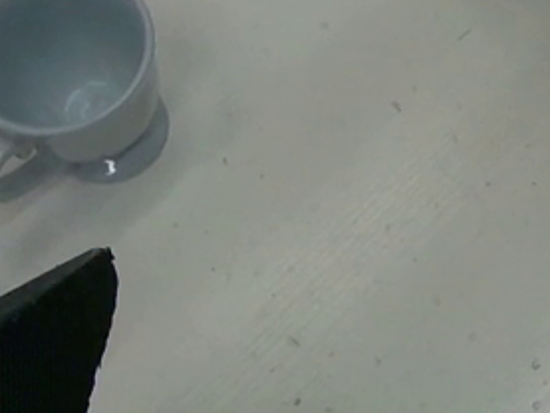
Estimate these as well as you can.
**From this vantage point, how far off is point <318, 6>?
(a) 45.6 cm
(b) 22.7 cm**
a

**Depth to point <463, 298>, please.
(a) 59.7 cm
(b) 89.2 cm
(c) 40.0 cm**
c

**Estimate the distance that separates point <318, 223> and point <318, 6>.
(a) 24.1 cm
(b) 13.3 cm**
b

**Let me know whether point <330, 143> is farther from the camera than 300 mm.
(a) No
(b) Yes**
b

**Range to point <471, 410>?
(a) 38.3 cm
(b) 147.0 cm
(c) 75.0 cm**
a

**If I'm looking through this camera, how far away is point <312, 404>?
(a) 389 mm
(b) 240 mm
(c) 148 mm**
a

